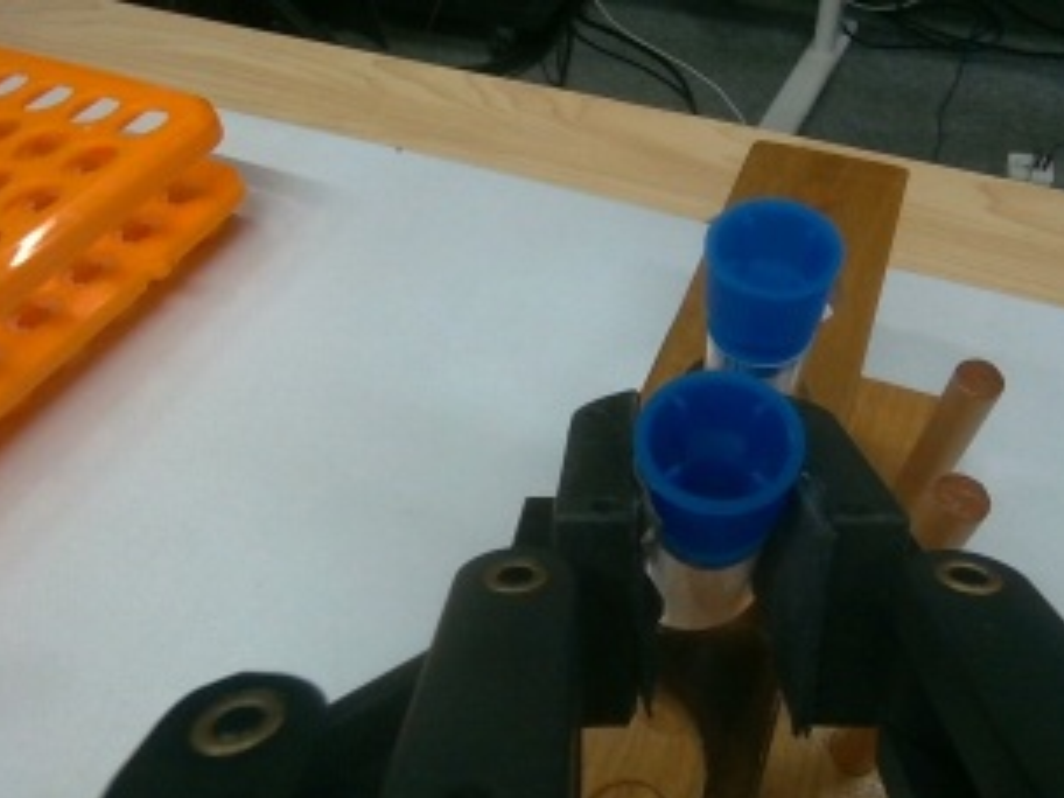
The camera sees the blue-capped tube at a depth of 3 in.
